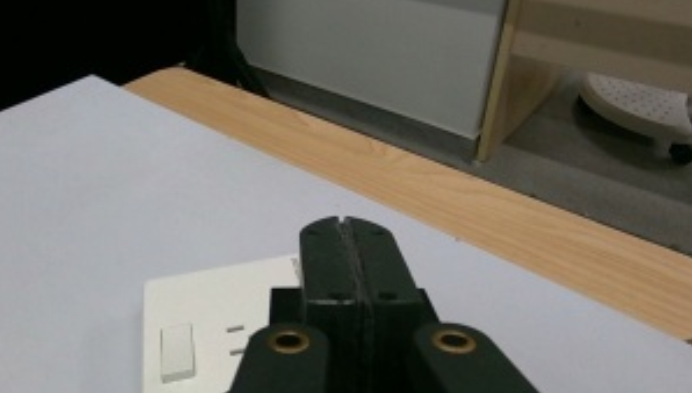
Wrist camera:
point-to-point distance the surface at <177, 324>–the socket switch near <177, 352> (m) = 0.017
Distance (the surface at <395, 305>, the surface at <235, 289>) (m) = 0.176
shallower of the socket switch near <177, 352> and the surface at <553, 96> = socket switch near <177, 352>
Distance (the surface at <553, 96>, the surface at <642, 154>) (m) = 0.400
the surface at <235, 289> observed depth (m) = 0.242
